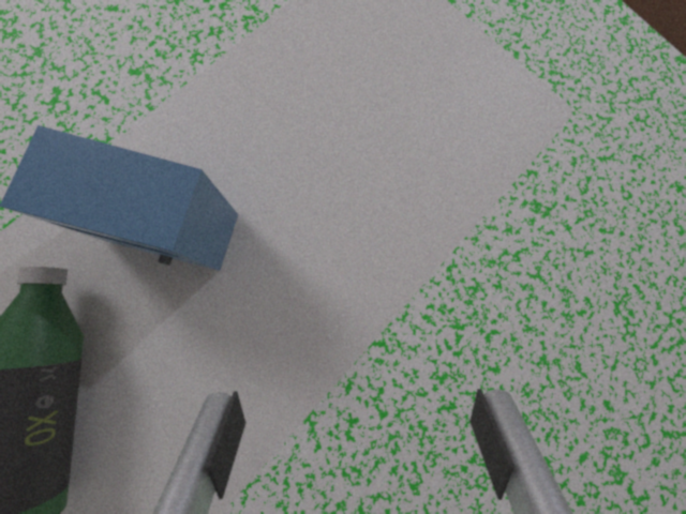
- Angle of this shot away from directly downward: 11 degrees
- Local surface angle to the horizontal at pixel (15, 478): 36 degrees
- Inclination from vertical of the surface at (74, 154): 90 degrees
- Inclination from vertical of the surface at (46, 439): 27 degrees
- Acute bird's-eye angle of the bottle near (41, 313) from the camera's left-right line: 88 degrees
